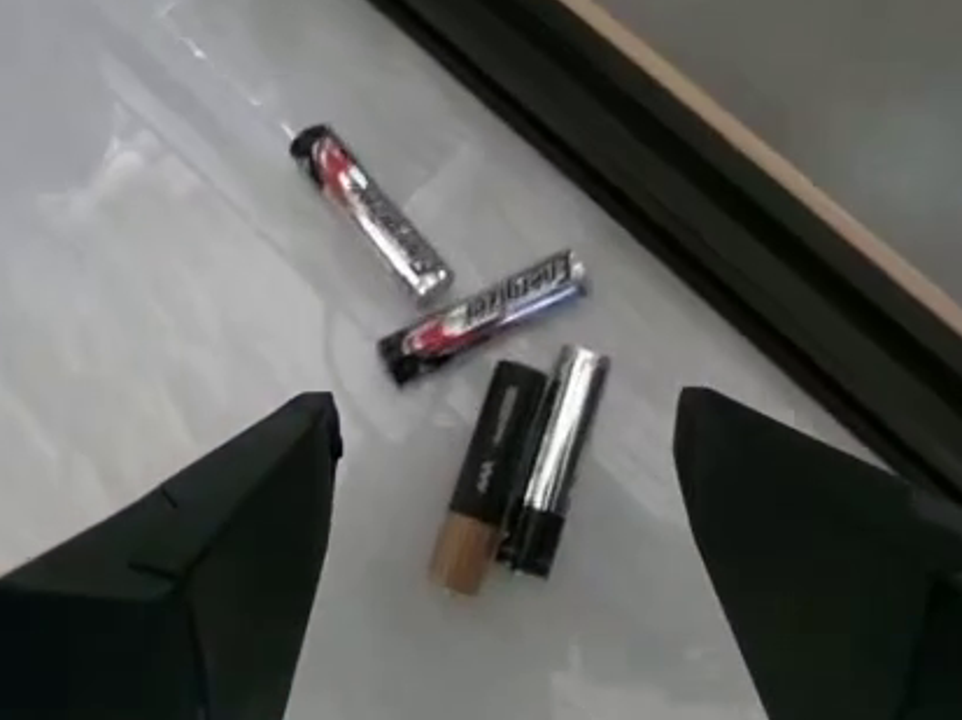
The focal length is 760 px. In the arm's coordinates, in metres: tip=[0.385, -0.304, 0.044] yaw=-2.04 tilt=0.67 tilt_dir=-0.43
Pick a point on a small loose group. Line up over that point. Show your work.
Small loose group: at (494, 448)
Going straight down, the gripper lands at: (499, 460)
Error right in the image ≈ -0.001 m
Error up in the image ≈ 0.002 m
Image right, in the arm's axes = (cos(yaw), sin(yaw)) = (cos(-2.04), sin(-2.04)) = (-0.452, -0.892)
Image up, in the arm's axes = (-sin(yaw), cos(yaw)) = (0.892, -0.452)
Move = error right × image right + error up × image up = -0.001 × (-0.452, -0.892) + 0.002 × (0.892, -0.452) = (0.002, 0.000) m
Goal = tip + move = (0.385, -0.304) + (0.002, 0.000) = (0.387, -0.304) m
Distance to move = √(0.002² + 0.000²) = 0.002 m
Already lined up (within 0.02 m)? 0.002 < 0.02, so yes
